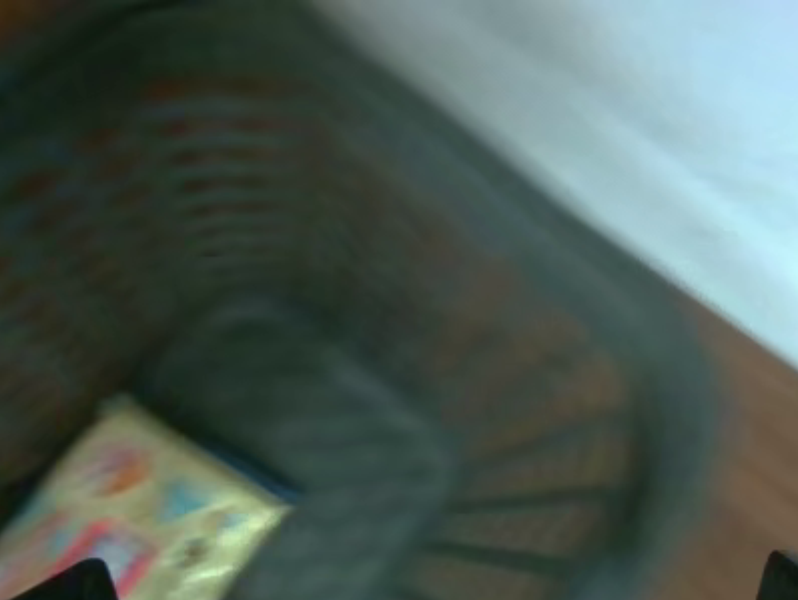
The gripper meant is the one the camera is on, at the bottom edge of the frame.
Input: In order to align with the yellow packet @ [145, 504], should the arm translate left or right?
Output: left
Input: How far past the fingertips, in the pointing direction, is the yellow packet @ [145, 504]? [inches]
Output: 10.0
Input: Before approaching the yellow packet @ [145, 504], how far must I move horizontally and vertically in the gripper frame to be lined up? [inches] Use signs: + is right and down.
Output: [-7.3, 7.3]
